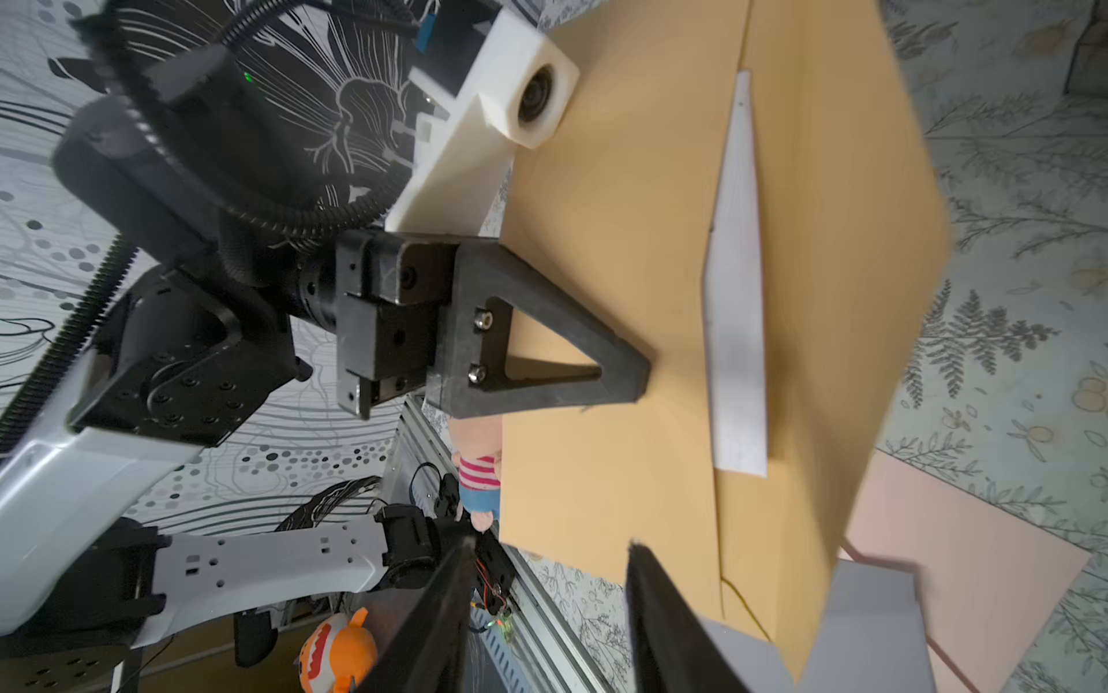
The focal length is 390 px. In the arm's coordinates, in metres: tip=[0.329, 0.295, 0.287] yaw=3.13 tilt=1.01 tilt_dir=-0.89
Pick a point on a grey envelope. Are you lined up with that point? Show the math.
Grey envelope: at (863, 635)
Where the gripper would land, going straight down: (684, 531)
Offset right in the image: about 0.015 m
Offset up in the image: about -0.079 m
Image right, in the arm's axes = (cos(yaw), sin(yaw)) = (cos(3.13), sin(3.13)) = (-1.000, 0.012)
Image up, in the arm's axes = (-sin(yaw), cos(yaw)) = (-0.012, -1.000)
Move = offset right * image right + offset up * image up = 0.015 * (-1.000, 0.012) + (-0.079) * (-0.012, -1.000) = (-0.014, 0.079) m
Goal = tip + move = (0.329, 0.295) + (-0.014, 0.079) = (0.315, 0.374) m
Distance to move = sqrt((-0.014)^2 + 0.079^2) = 0.080 m
Lined up (within 0.02 m)? 0.080 >= 0.02, so no
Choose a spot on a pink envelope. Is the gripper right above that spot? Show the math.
Pink envelope: at (960, 540)
Where the gripper would land, going straight down: (684, 531)
Offset right in the image: about 0.068 m
Offset up in the image: about -0.018 m
Image right, in the arm's axes = (cos(yaw), sin(yaw)) = (cos(3.13), sin(3.13)) = (-1.000, 0.012)
Image up, in the arm's axes = (-sin(yaw), cos(yaw)) = (-0.012, -1.000)
Move = offset right * image right + offset up * image up = 0.068 * (-1.000, 0.012) + (-0.018) * (-0.012, -1.000) = (-0.068, 0.019) m
Goal = tip + move = (0.329, 0.295) + (-0.068, 0.019) = (0.261, 0.314) m
Distance to move = sqrt((-0.068)^2 + 0.019^2) = 0.071 m
Lined up (within 0.02 m)? 0.071 >= 0.02, so no
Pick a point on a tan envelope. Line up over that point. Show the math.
Tan envelope: at (606, 180)
Where the gripper would land, going straight down: (684, 531)
Offset right in the image: about 0.000 m
Offset up in the image: about 0.117 m
Image right, in the arm's axes = (cos(yaw), sin(yaw)) = (cos(3.13), sin(3.13)) = (-1.000, 0.012)
Image up, in the arm's axes = (-sin(yaw), cos(yaw)) = (-0.012, -1.000)
Move = offset right * image right + offset up * image up = 0.000 * (-1.000, 0.012) + 0.117 * (-0.012, -1.000) = (-0.001, -0.117) m
Goal = tip + move = (0.329, 0.295) + (-0.001, -0.117) = (0.328, 0.178) m
Distance to move = sqrt((-0.001)^2 + (-0.117)^2) = 0.117 m
Lined up before moving (within 0.02 m)? 0.117 >= 0.02, so no
